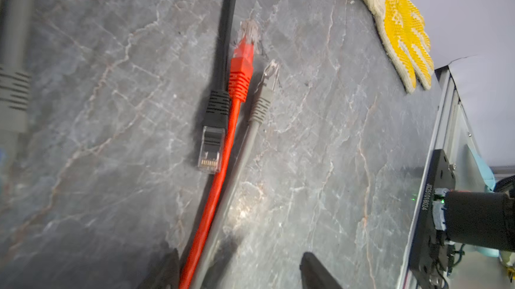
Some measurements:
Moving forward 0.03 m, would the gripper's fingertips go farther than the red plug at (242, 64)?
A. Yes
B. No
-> B
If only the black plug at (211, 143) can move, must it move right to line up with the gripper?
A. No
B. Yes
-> B
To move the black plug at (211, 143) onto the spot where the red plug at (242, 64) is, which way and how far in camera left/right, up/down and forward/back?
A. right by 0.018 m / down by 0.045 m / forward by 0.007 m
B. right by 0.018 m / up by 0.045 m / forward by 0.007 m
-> B
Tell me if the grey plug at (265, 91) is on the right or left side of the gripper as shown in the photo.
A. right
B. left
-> A
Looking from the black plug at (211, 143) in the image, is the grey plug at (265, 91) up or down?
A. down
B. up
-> B
